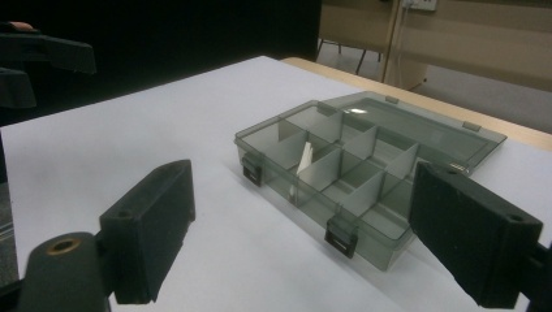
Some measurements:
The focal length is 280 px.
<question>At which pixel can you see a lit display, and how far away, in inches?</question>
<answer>This photo doesn't show any lit display.</answer>
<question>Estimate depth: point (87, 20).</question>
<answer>27.6 inches.</answer>
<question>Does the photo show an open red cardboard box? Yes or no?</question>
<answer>No.</answer>
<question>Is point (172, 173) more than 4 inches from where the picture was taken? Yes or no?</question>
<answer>No.</answer>
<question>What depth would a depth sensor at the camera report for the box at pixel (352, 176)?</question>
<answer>11.1 inches.</answer>
